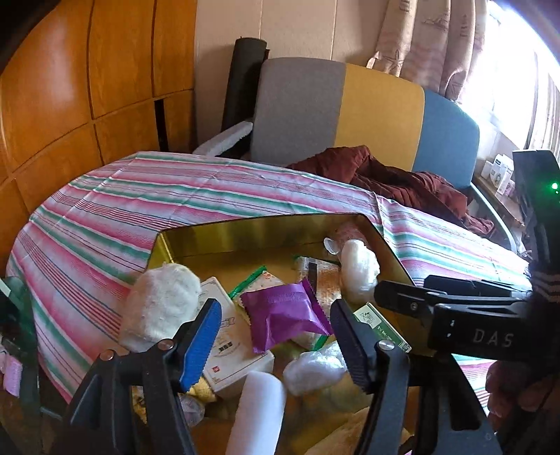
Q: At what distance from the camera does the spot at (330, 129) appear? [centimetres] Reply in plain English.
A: The camera is separated from the spot at (330, 129) by 80.1 cm.
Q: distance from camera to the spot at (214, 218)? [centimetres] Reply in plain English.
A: In camera coordinates, the spot at (214, 218) has a depth of 33.3 cm.
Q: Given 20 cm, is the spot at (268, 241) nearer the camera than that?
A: No
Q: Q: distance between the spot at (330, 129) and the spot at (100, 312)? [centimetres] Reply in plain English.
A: A straight line from the spot at (330, 129) to the spot at (100, 312) would be 95.1 cm long.
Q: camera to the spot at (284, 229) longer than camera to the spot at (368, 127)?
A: No
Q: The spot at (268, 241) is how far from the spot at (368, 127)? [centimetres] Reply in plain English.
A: The spot at (368, 127) and the spot at (268, 241) are 78.7 cm apart.
